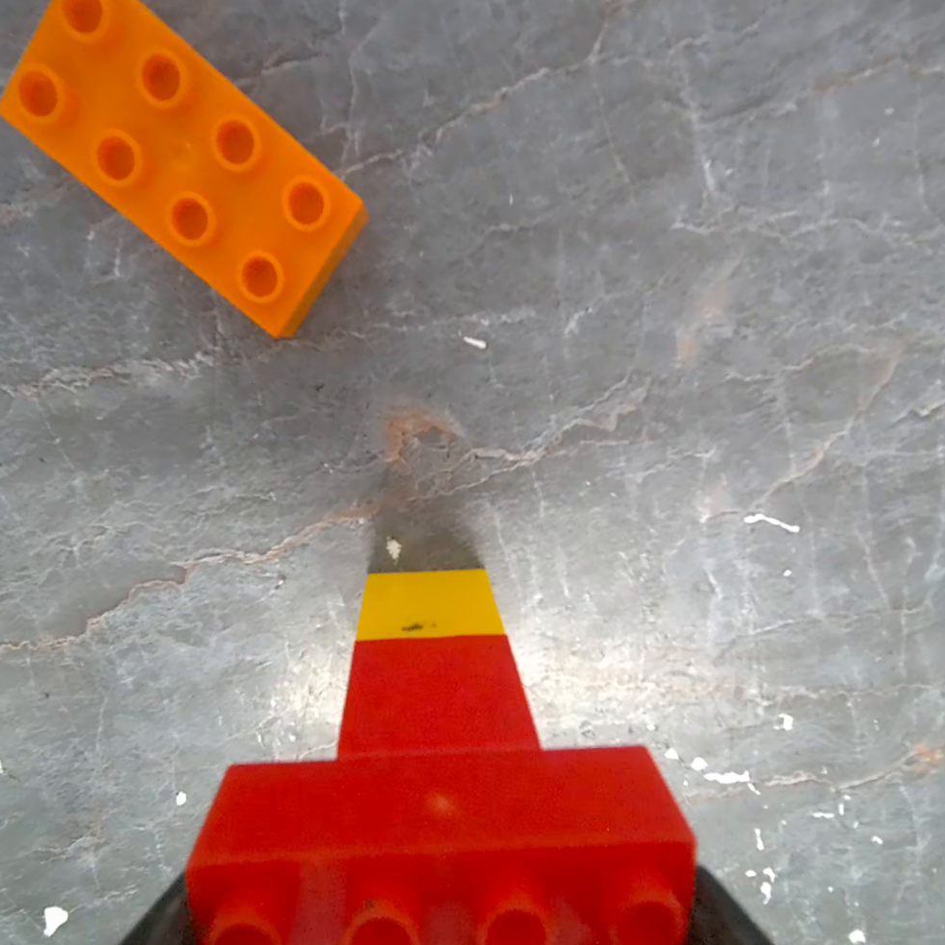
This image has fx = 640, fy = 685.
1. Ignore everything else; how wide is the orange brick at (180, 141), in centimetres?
Around 3.2 cm across.
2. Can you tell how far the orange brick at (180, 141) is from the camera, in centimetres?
It's roughly 12.4 cm from the lens.
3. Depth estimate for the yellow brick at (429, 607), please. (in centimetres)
Roughly 15.0 cm.
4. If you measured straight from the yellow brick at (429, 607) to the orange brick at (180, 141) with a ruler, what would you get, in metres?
It's about 0.103 m.
